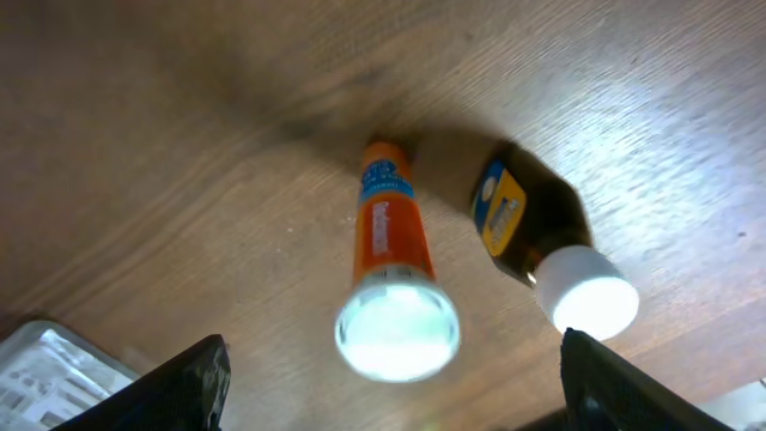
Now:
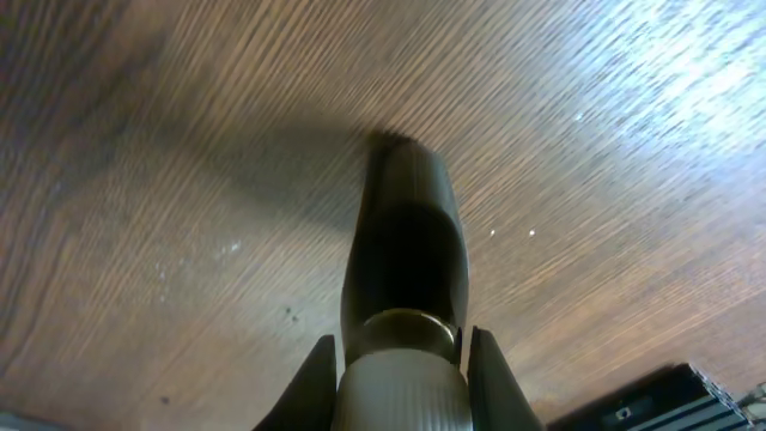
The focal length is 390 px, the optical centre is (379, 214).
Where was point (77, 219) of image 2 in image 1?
[253, 171]
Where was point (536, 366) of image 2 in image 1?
[532, 364]
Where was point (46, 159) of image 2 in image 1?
[260, 123]
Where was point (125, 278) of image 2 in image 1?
[261, 225]
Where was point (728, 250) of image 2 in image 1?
[676, 290]
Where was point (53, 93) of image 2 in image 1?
[294, 83]
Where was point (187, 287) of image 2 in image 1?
[304, 243]
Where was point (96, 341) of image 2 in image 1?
[202, 276]
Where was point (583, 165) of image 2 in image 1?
[603, 210]
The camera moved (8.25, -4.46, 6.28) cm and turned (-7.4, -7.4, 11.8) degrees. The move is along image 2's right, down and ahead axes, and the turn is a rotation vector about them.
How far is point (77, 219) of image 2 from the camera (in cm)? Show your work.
Same point in image 1: (253, 171)
Lens distortion: small
Without the rotation = (253, 171) rotated by (7.4, 7.4, -11.8) degrees = (294, 143)
Parallax in x = 294 - 77 = 217 px
Pixels from centre = 294 - 379 = -85 px
Depth = (focal length * move right - pixels from centre * move ahead) / parallax = (390 * 8.25 - (-85) * 6.28) / 217 = (3217.5 - (-533.8)) / 217 = 3751.3 / 217 = 17.3 cm
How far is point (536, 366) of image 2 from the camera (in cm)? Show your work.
Same point in image 1: (532, 364)
Lens distortion: small
Without the rotation = (532, 364) rotated by (7.4, 7.4, -11.8) degrees = (610, 277)
Parallax in y = 277 - 366 = -89 px
Pixels from centre = 277 - 214 = 63 px
Depth = (focal length * move down - pixels from centre * move ahead) / parallax = (390 * (-4.46) - 63 * 6.28) / (-89) = (-1739.4 - 395.64) / (-89) = -2135.04 / (-89) = 24.0 cm
